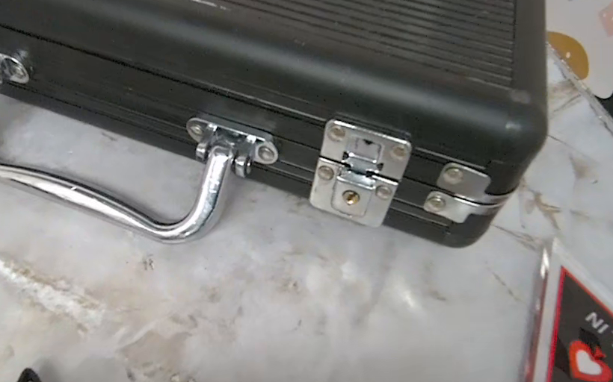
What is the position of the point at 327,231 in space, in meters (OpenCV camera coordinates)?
(0.007, 0.015, 0.194)

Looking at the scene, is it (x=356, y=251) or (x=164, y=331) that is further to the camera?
(x=356, y=251)

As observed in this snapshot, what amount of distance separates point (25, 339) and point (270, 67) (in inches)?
4.40

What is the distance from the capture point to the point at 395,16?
0.173 meters

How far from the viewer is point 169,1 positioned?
0.162 meters

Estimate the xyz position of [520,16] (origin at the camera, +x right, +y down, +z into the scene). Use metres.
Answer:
(0.073, -0.057, 0.183)

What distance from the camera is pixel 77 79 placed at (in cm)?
18.2

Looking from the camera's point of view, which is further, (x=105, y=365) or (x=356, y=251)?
(x=356, y=251)

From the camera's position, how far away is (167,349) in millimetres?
158

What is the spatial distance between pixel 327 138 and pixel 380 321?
6.1 centimetres

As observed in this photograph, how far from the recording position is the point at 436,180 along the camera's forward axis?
163mm

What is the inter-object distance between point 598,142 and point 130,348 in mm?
224

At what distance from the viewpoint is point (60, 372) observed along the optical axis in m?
0.148

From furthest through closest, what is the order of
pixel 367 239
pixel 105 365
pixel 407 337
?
pixel 367 239
pixel 407 337
pixel 105 365

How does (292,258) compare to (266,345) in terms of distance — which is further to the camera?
(292,258)

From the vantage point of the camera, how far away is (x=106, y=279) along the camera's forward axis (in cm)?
16.9

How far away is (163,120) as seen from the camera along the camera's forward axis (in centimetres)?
18.3

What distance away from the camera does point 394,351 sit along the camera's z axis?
0.168 metres

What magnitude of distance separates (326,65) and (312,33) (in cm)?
1.3

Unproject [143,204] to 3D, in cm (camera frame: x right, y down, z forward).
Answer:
(-6.4, 0.5, 18.9)

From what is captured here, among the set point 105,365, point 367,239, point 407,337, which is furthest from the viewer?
point 367,239

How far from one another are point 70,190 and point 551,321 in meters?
0.177

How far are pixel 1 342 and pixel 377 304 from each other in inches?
4.88
